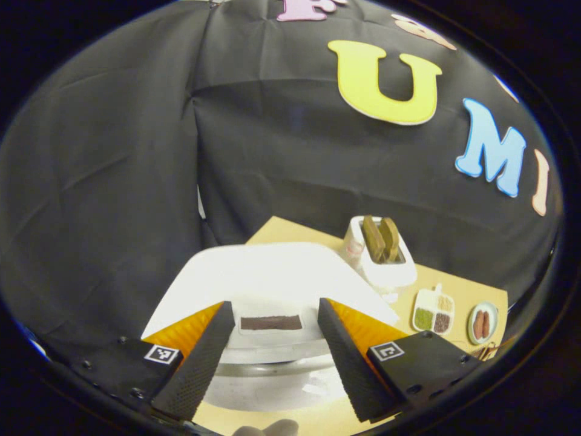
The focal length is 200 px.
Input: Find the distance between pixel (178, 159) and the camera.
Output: Approximately 25.1 inches.
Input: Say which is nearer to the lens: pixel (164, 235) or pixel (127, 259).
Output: Pixel (127, 259).
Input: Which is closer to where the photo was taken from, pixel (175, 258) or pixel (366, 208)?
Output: Pixel (366, 208).
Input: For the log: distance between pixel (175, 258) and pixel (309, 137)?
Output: Approximately 32.4 inches.
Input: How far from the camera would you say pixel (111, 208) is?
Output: Approximately 17.7 inches.
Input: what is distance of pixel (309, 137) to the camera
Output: Approximately 22.4 inches.
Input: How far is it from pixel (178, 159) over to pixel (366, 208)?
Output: Approximately 29.1 inches.
